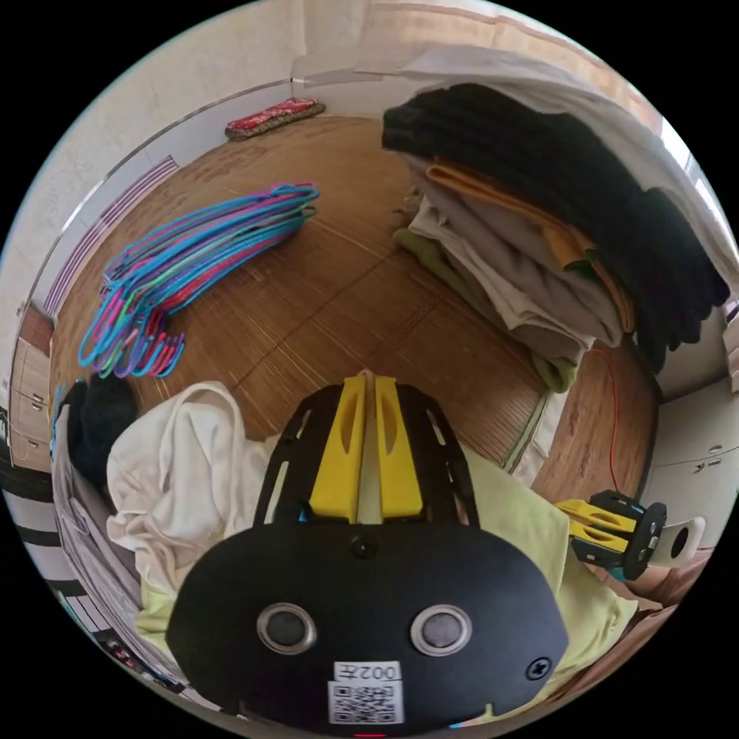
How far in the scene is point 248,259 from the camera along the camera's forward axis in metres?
0.30

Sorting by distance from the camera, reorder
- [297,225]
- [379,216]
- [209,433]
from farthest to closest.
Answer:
[379,216]
[297,225]
[209,433]

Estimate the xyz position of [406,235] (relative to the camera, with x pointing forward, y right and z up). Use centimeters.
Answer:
(27.7, 4.9, 20.5)

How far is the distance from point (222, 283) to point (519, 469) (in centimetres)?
50.1

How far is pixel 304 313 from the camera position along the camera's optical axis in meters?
0.27

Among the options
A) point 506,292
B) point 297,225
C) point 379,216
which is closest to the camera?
point 506,292

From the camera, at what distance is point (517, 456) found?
0.697 ft

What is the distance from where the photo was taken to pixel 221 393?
177 millimetres

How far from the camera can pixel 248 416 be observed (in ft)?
0.72

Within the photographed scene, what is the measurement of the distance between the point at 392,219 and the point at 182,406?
42.5 cm

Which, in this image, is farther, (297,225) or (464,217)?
(297,225)

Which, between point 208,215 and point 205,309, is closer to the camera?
point 208,215

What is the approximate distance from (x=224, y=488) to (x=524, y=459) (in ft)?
1.09

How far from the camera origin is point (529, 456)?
21.3 cm

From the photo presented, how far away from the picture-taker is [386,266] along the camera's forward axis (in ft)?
0.97

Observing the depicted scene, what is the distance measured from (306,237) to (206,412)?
0.31 m

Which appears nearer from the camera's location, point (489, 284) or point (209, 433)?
point (209, 433)

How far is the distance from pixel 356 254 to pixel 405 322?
142mm

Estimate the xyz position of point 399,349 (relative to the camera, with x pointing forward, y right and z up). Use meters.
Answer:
(0.251, 0.030, 0.031)

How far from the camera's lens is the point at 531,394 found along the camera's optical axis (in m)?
0.24

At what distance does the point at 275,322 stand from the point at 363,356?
126mm

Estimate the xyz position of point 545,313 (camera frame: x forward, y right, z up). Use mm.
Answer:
(203, 203, 73)

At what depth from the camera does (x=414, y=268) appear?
0.29 meters
